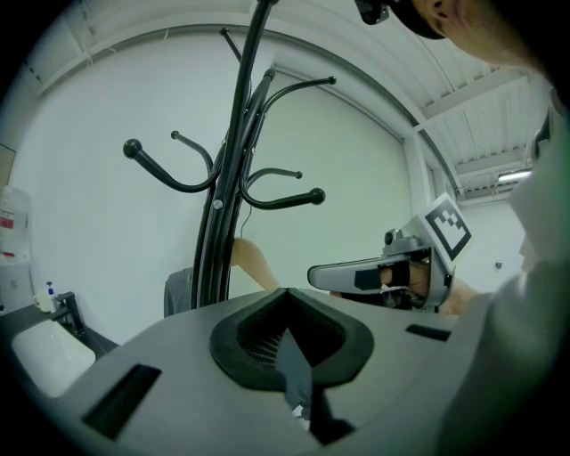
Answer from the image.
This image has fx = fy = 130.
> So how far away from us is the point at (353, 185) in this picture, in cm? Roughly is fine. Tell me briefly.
The point at (353, 185) appears at a camera distance of 84 centimetres.
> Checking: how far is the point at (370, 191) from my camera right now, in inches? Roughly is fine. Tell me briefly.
The camera is separated from the point at (370, 191) by 35 inches.
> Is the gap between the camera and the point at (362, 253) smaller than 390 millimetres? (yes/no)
No
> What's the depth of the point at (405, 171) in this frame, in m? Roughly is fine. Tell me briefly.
The point at (405, 171) appears at a camera distance of 1.14 metres.
